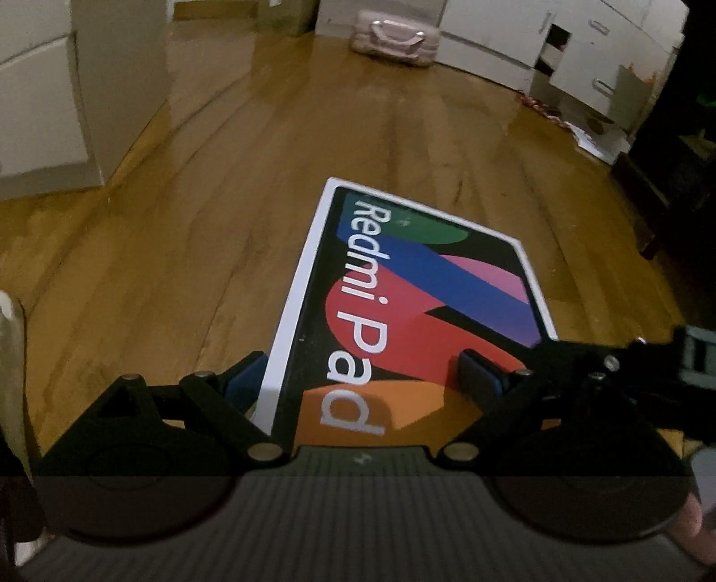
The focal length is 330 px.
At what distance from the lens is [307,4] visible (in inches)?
31.26

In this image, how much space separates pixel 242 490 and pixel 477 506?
0.042 m

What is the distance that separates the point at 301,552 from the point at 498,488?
0.121 feet

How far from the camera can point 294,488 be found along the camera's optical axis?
2.06 inches

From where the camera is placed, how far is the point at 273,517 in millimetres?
45

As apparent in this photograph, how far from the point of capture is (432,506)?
0.157 feet

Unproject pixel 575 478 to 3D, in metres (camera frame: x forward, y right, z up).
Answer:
(0.047, 0.041, -0.038)

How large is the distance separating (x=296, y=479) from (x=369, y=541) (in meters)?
0.020

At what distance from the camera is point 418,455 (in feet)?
0.202

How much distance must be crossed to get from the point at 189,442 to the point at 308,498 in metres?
0.027

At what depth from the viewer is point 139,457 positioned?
49 mm

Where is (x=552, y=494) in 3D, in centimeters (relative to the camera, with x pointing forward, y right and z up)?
(4.5, 3.5, -3.8)

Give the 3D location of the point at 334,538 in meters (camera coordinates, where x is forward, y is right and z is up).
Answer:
(0.041, -0.005, -0.040)

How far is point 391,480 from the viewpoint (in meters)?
0.055

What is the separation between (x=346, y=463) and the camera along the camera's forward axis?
0.194 feet

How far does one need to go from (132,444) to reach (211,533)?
0.027 m

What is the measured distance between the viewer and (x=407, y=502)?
0.161 ft
